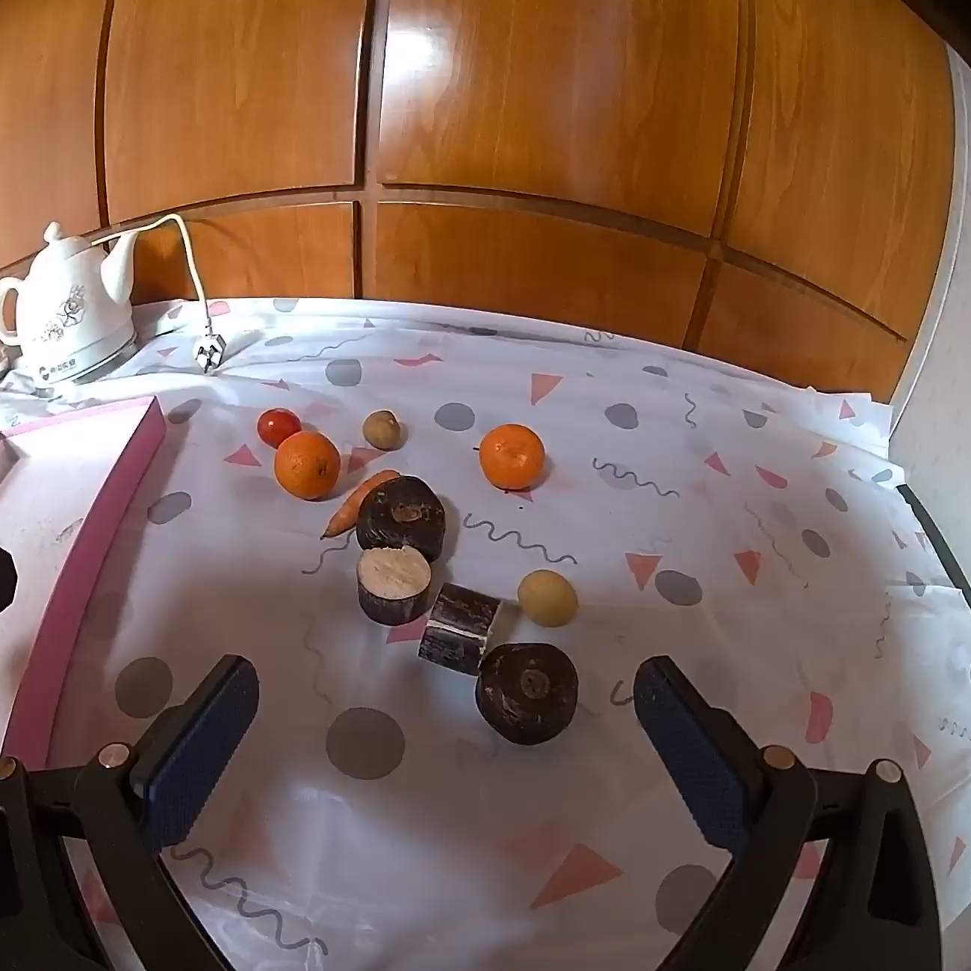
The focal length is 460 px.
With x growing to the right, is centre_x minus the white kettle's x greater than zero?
Yes.
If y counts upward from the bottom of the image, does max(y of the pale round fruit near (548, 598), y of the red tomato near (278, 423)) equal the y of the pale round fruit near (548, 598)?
No.
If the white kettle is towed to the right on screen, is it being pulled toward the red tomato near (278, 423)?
Yes.
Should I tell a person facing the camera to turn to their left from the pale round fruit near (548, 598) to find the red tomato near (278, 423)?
No.
